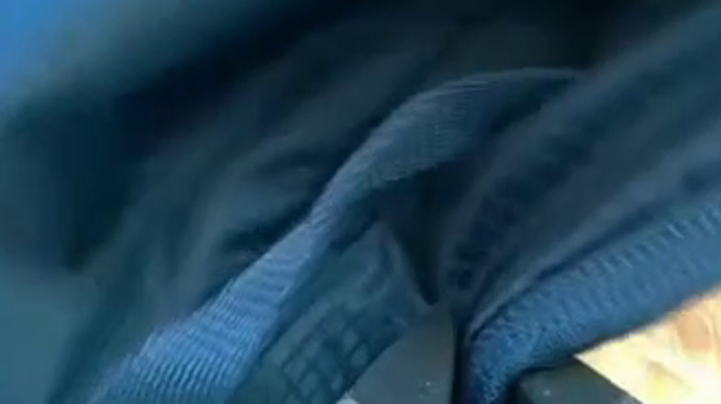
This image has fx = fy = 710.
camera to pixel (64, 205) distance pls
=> 17.5 cm
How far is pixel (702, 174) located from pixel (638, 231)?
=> 1.2 cm
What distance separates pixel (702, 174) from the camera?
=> 8.9 cm
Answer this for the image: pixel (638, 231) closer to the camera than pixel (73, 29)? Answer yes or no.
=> yes
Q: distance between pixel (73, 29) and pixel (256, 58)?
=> 4.2 cm
